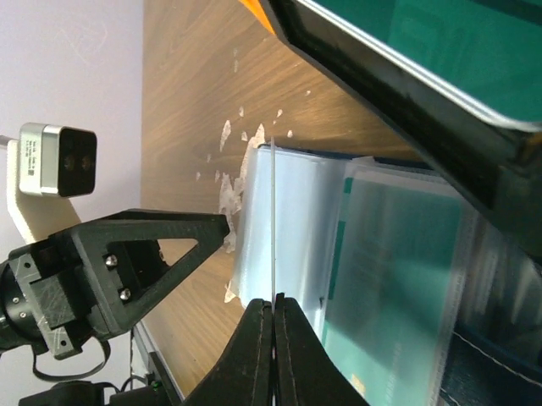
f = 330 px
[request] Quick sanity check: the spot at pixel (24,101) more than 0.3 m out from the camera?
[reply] Yes.
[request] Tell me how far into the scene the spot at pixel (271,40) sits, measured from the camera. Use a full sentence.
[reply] In camera coordinates, the spot at pixel (271,40) has a depth of 0.201 m.
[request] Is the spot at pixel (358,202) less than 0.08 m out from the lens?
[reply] No.
